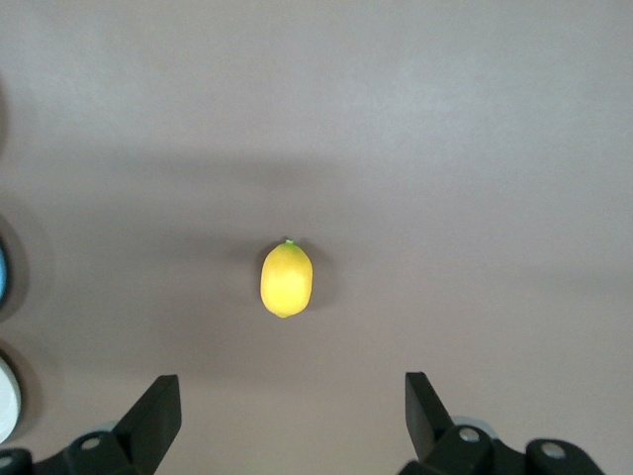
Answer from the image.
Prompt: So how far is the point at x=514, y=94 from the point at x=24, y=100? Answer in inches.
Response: 22.4

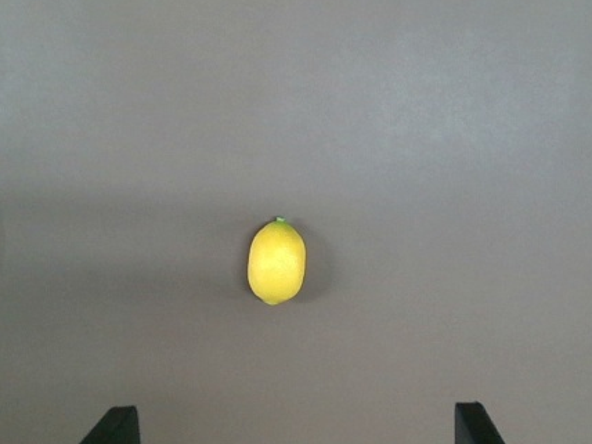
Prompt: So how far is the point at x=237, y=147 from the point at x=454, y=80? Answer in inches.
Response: 9.8

